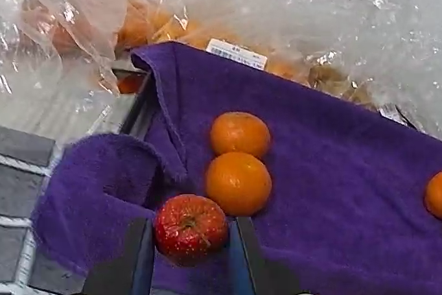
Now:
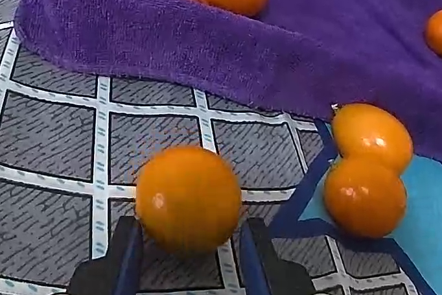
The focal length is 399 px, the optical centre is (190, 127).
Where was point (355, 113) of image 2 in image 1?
out of view
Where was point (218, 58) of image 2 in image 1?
[217, 276]
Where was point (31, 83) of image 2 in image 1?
[47, 289]
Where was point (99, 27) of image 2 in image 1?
[109, 245]
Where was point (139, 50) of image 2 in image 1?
hidden
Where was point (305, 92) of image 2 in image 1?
out of view
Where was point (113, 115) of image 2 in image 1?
out of view
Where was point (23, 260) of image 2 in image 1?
out of view
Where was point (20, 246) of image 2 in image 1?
out of view
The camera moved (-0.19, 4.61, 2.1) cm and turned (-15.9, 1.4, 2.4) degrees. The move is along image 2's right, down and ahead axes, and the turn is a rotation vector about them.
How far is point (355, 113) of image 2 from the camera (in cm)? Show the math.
In image 1: out of view, so can't triangulate
Estimated depth ≈ 16.8 cm
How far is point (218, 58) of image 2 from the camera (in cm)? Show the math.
In image 1: (217, 276)
Lens distortion: too large to triangulate
Estimated depth ≈ 16.4 cm
